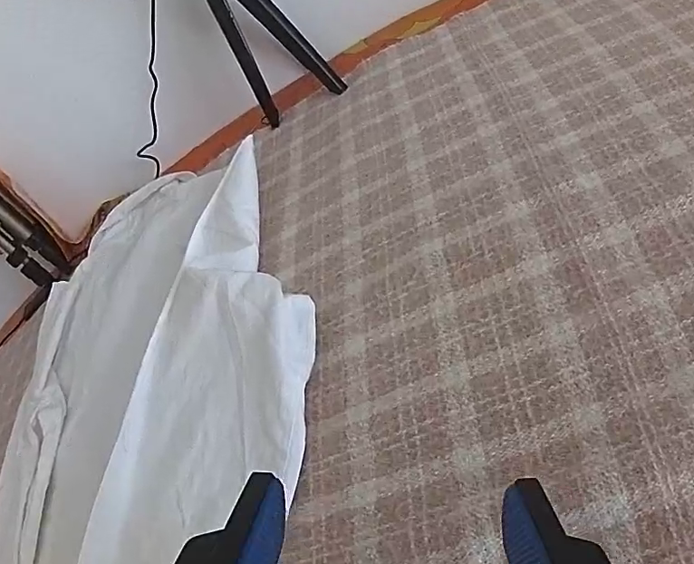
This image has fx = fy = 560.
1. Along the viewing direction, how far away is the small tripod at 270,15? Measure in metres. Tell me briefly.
The small tripod at 270,15 appears at a camera distance of 0.438 m.
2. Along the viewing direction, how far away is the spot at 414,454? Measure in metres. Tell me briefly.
The spot at 414,454 appears at a camera distance of 0.194 m.
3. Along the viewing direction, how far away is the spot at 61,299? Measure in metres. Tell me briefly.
The spot at 61,299 appears at a camera distance of 0.541 m.
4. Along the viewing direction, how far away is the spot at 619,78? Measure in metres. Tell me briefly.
The spot at 619,78 appears at a camera distance of 0.257 m.
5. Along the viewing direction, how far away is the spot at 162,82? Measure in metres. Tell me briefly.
The spot at 162,82 appears at a camera distance of 0.557 m.
